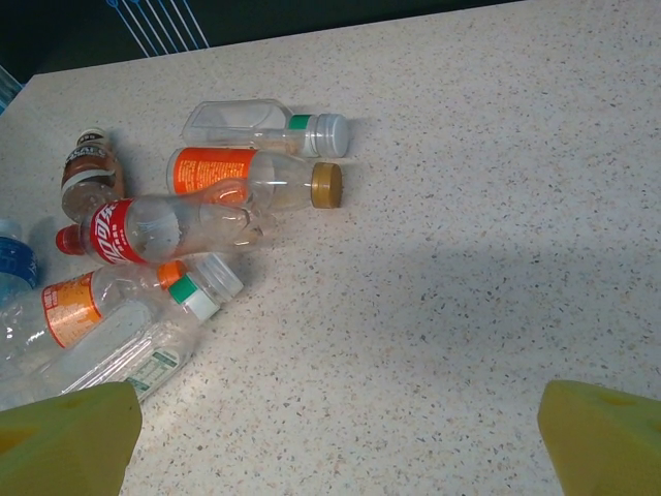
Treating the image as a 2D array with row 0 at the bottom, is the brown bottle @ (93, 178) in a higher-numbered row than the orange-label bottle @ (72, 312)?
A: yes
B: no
A
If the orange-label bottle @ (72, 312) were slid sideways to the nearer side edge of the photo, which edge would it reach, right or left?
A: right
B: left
B
